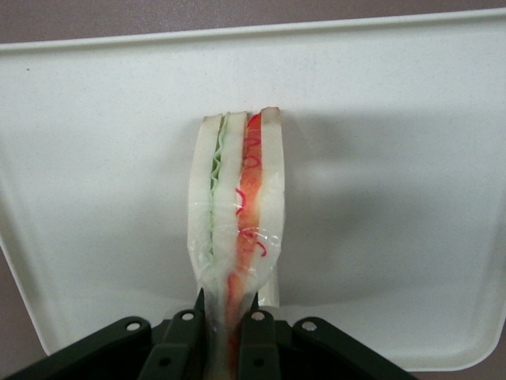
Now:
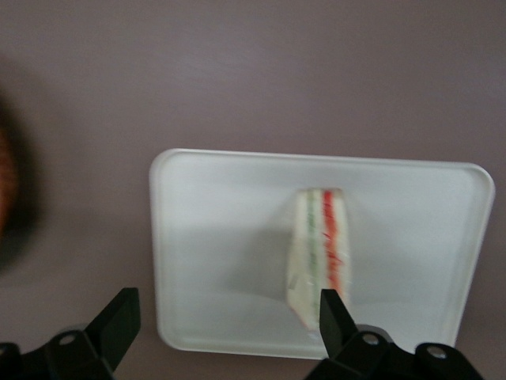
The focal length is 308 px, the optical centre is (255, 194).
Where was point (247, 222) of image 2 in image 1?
[128, 185]
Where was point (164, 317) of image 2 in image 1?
[42, 340]
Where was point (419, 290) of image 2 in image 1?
[431, 273]
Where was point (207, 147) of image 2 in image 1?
[27, 54]
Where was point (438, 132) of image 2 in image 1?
out of view
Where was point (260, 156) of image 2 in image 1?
[122, 61]
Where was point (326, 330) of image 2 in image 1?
on the gripper
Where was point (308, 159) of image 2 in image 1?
[210, 57]
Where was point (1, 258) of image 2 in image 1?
out of view
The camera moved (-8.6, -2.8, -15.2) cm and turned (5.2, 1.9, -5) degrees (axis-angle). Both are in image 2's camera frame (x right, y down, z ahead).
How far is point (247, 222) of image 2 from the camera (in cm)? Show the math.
Match in image 1: (128, 185)
Lens distortion: small
Corrected for the turn = (128, 185) rotated by (-5.2, -1.9, 5) degrees = (116, 201)
Parallax in x = 116 - 247 = -131 px
Pixels from centre = 116 - 255 = -139 px
Depth = (focal length × move right - pixels from centre × move ahead) / parallax = (308 × (-8.6) - (-139) × (-15.2)) / (-131) = (-2648.8 - 2112.8) / (-131) = -4761.6 / (-131) = 36.3 cm
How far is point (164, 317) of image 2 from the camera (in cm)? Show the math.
Match in image 1: (42, 340)
Lens distortion: small
Corrected for the turn = (42, 340) rotated by (-5.2, -1.9, 5) degrees = (2, 359)
Parallax in x = 2 - 164 = -162 px
Pixels from centre = 2 - 255 = -253 px
Depth = (focal length × move right - pixels from centre × move ahead) / parallax = (308 × (-8.6) - (-253) × (-15.2)) / (-162) = (-2648.8 - 3845.6) / (-162) = -6494.4 / (-162) = 40.1 cm
